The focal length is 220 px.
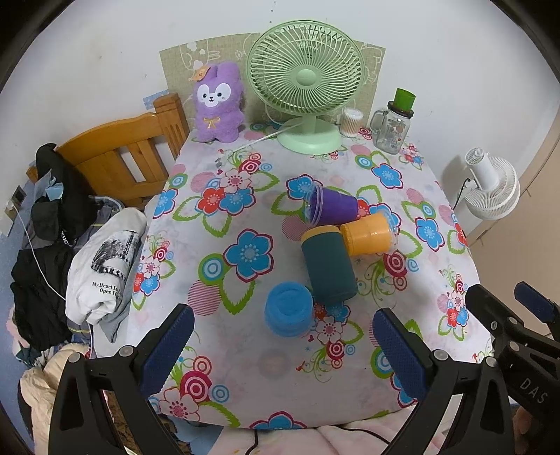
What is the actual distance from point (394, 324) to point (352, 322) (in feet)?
0.787

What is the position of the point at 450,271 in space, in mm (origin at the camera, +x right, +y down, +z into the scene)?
(348, 56, 342)

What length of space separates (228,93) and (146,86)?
28.3 cm

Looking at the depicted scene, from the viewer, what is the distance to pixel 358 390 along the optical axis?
25.0cm

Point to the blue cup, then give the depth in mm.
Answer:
(289, 309), 240 mm

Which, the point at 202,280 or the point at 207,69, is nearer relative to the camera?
the point at 202,280

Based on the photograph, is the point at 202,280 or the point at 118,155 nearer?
the point at 202,280

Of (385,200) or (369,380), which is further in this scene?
(385,200)

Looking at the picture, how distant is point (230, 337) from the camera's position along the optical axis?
11.55 inches

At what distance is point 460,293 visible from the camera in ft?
1.041

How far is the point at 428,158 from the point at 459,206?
54.0 cm

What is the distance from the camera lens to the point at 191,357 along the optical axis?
0.899 feet

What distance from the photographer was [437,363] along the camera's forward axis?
0.185 feet

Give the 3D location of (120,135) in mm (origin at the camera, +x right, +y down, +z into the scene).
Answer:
(-528, -354, 488)

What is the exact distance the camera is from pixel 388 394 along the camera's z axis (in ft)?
0.795

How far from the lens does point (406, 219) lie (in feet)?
1.323

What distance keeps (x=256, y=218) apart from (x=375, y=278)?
240 millimetres

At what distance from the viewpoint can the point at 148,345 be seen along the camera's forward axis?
0.228 ft
